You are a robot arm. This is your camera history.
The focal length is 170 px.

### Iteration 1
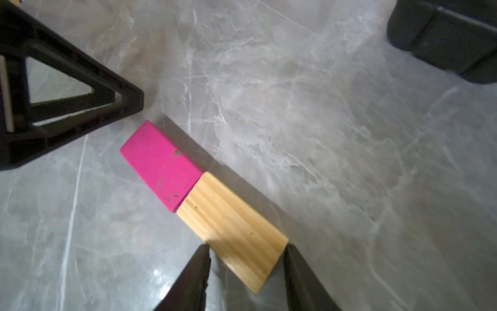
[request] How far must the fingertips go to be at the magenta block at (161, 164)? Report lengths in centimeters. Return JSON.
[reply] {"value_cm": 7}
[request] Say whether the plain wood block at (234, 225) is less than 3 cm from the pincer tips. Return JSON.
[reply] {"value": true}

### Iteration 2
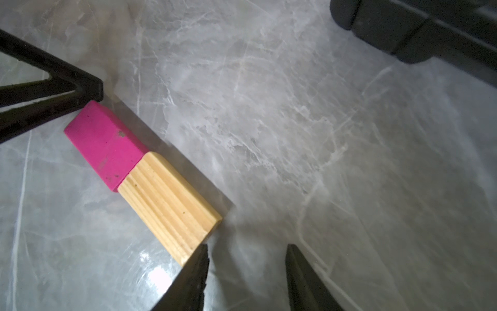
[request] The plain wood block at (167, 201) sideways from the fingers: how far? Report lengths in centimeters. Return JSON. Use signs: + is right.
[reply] {"right_cm": -5}

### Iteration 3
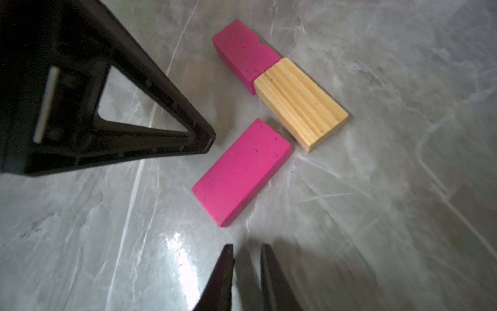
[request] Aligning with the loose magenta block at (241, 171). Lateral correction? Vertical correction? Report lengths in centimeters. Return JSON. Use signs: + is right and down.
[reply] {"right_cm": 0, "down_cm": -3}
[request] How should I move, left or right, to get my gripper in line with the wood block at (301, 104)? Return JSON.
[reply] {"value": "right"}

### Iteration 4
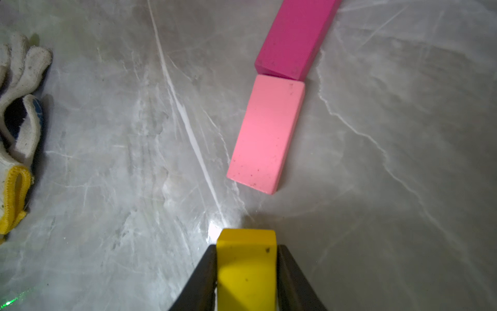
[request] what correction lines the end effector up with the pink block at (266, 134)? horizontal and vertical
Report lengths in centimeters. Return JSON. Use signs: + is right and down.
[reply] {"right_cm": 1, "down_cm": -5}
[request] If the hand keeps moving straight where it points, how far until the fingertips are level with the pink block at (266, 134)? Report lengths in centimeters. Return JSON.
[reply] {"value_cm": 3}
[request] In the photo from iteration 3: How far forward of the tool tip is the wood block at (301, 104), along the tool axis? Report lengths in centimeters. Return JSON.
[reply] {"value_cm": 5}
